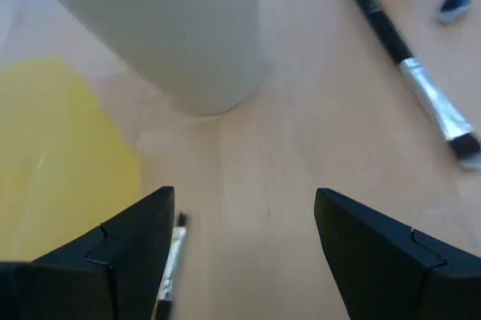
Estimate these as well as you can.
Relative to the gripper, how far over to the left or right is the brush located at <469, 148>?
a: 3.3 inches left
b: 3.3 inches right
b
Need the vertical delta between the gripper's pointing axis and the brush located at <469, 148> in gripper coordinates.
0.6 inches up
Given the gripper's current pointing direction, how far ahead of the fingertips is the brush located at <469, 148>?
0.6 inches
